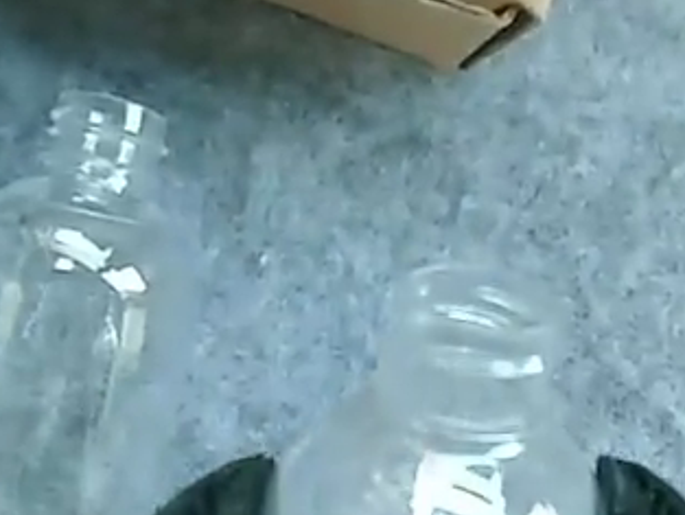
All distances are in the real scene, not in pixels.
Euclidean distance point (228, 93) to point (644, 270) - 0.10 metres
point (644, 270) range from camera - 0.21 metres
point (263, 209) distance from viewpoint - 0.20 metres
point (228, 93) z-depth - 0.20 metres
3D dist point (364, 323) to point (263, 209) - 0.03 metres
